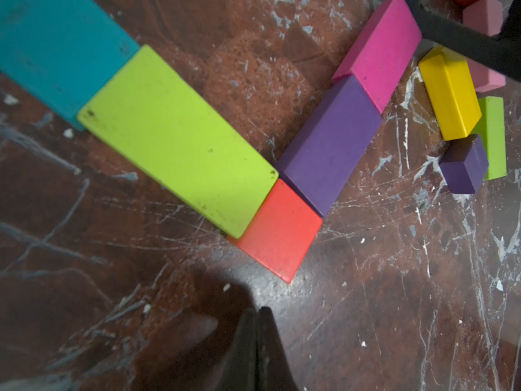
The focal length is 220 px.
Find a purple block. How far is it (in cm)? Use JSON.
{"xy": [316, 165], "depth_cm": 9.5}
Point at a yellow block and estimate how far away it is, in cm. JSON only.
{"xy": [444, 69], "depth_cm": 14.2}
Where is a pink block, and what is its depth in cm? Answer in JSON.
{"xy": [379, 54], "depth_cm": 11.2}
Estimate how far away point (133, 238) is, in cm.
7.8
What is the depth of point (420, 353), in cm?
15.8
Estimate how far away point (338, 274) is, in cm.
12.2
